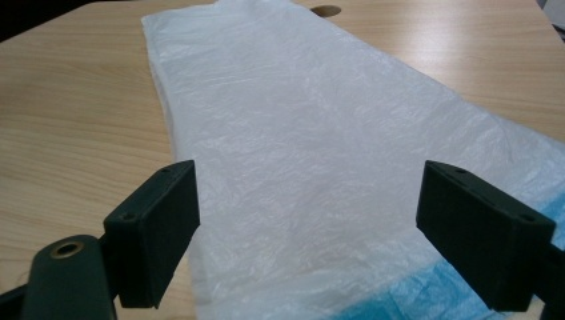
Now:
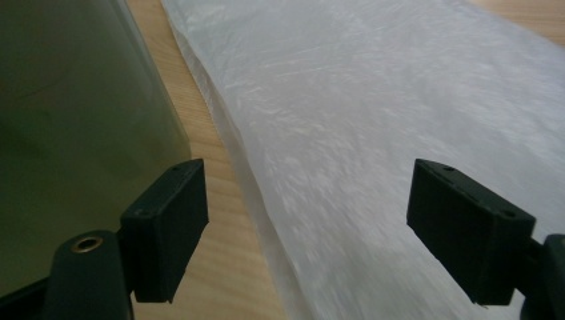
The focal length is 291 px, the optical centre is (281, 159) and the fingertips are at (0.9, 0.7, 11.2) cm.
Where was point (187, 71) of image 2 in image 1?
[153, 88]
